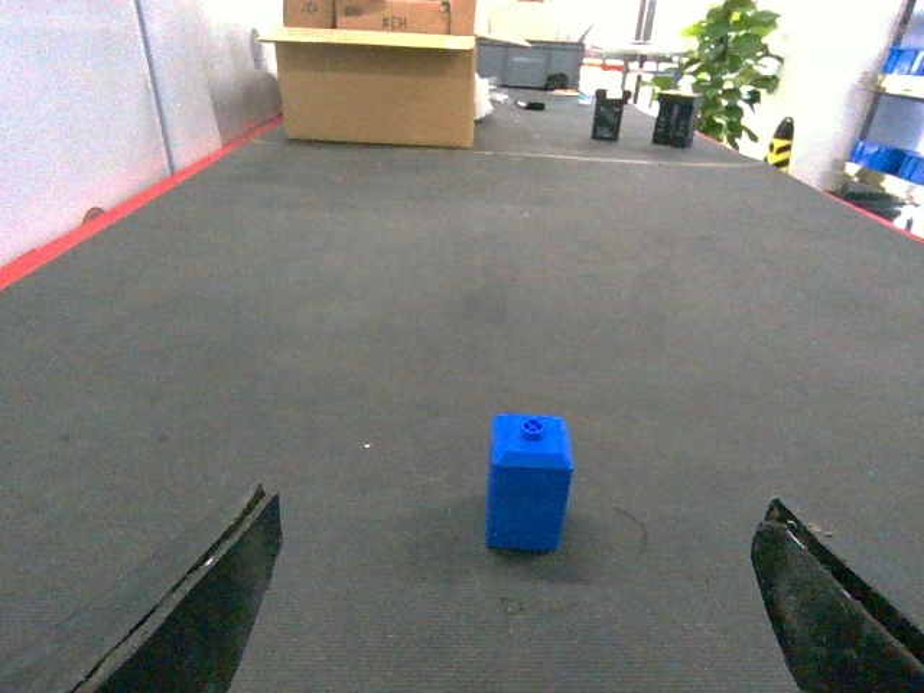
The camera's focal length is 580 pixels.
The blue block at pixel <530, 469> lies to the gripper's right.
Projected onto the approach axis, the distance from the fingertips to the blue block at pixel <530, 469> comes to 0.166 m.
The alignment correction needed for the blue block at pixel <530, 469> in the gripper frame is 0.022 m right and 0.142 m down.
